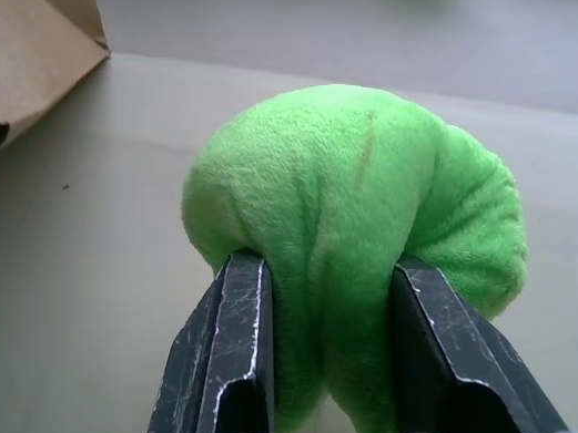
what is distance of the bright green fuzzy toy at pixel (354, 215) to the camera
about 7.7 centimeters
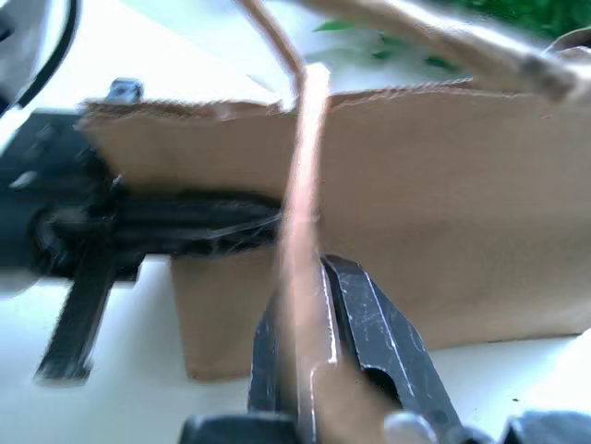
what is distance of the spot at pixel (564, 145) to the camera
about 10.0 centimeters
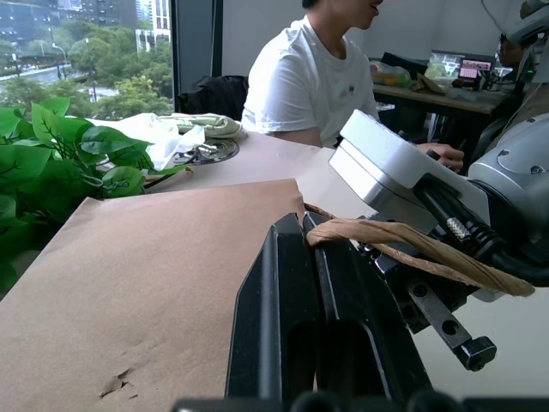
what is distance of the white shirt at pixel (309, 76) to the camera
about 86.5 centimeters
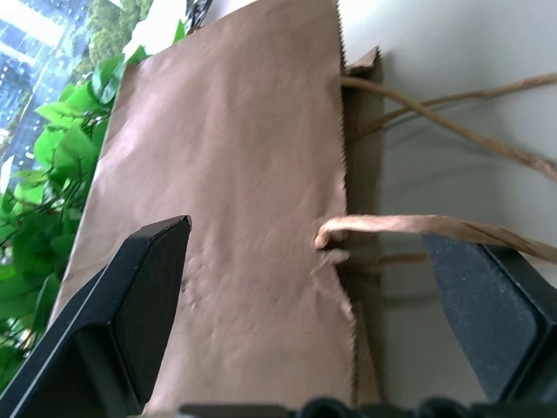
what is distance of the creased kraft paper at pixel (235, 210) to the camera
about 15.1 centimeters
